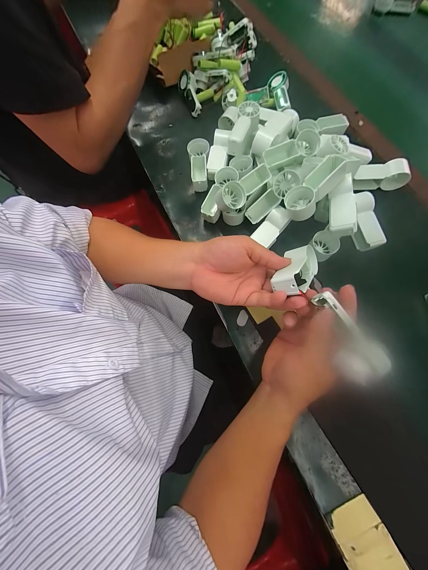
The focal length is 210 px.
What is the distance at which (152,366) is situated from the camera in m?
0.307

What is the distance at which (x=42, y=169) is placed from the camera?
1.827 feet

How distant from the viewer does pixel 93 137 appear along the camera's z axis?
357 mm

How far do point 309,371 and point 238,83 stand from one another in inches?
21.76

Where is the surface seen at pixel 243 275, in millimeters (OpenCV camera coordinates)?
(37, -12, 268)

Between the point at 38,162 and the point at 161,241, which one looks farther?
the point at 38,162

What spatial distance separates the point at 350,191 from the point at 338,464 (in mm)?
367

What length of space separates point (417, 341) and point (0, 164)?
0.940 m

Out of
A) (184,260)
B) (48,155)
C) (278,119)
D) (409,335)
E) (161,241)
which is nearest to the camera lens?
(184,260)

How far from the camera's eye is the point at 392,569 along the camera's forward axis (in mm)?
238

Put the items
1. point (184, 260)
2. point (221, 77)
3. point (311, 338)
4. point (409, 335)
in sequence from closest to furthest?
1. point (311, 338)
2. point (184, 260)
3. point (409, 335)
4. point (221, 77)

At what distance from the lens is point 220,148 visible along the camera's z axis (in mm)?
388

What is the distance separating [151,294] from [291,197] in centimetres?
34.7

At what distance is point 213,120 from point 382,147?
35.1 cm

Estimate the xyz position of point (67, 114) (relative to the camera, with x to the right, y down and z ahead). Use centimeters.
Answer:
(-22.0, -25.7, 32.2)

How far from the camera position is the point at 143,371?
0.965ft

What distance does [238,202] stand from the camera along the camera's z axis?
34.8cm

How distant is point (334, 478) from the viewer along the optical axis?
0.266 m

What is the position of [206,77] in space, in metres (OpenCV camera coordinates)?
(-0.016, -0.424, 0.438)

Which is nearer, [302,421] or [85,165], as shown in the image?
[302,421]

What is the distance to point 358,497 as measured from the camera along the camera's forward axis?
0.847 feet

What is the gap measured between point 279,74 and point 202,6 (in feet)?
0.579

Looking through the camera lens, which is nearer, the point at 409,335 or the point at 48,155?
the point at 409,335
